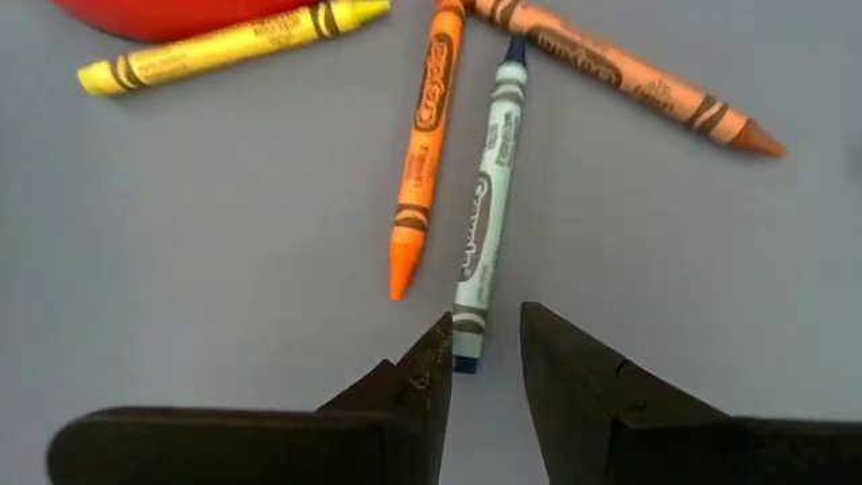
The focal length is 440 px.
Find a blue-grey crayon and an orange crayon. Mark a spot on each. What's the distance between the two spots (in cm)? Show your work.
Blue-grey crayon: pixel (488, 202), depth: about 11.3 cm
Orange crayon: pixel (420, 160), depth: about 11.6 cm
Difference across the image: about 2.1 cm
Depth difference = 11.6 - 11.3 = 0.3 cm
Distance = sqrt(difference across the image^2 + depth difference^2) = sqrt(2.1^2 + 0.3^2) = 2.1 cm
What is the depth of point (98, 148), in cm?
13.1
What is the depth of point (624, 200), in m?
0.116
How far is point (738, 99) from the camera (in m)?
0.116
